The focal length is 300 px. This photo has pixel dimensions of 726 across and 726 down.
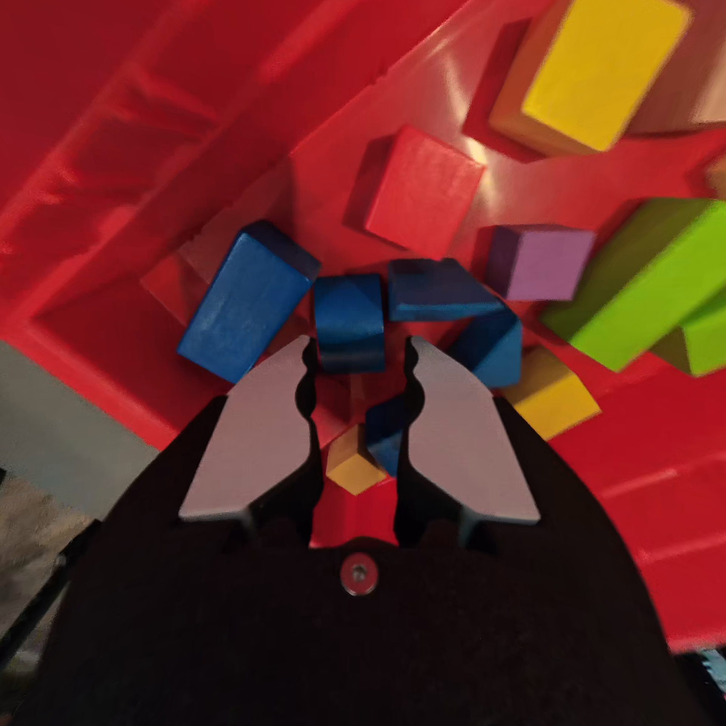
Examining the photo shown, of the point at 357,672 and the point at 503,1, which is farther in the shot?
the point at 503,1

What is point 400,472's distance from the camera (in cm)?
7.6

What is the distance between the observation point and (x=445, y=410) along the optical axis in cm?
8.8

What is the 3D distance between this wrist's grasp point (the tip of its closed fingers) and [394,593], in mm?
107

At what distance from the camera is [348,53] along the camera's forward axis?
7.9 centimetres

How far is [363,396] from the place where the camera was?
0.584 ft

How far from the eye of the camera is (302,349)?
11.3 centimetres

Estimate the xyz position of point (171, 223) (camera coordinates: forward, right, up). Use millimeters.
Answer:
(106, -67, 48)

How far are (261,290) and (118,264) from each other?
0.051 metres

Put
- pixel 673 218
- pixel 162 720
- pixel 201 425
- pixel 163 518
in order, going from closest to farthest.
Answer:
pixel 162 720 → pixel 163 518 → pixel 201 425 → pixel 673 218

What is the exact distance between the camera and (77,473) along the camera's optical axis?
214mm

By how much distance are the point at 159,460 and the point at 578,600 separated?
8.8cm

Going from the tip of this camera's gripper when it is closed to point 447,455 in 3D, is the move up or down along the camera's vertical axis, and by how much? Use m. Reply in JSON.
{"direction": "down", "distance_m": 0.032}

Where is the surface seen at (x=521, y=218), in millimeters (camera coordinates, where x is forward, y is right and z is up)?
(128, 66, 61)

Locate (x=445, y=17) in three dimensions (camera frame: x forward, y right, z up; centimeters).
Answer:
(9.6, 2.6, 10.9)

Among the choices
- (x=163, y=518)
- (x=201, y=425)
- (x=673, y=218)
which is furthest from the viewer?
(x=673, y=218)

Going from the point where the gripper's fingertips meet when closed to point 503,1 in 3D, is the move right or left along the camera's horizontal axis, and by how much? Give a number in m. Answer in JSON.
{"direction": "right", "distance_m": 0.045}

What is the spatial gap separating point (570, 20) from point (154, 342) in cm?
17.5

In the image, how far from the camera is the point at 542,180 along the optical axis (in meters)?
0.121

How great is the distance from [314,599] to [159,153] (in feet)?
0.311

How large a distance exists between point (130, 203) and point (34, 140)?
3.5 centimetres

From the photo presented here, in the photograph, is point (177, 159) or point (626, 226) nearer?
point (177, 159)

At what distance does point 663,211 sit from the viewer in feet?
0.374

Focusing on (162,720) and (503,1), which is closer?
(162,720)

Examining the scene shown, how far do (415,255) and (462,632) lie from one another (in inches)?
4.98

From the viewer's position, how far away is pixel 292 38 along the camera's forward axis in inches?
2.48

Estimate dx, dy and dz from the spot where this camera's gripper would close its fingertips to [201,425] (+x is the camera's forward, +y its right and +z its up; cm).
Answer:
(-6.2, -4.2, -2.7)
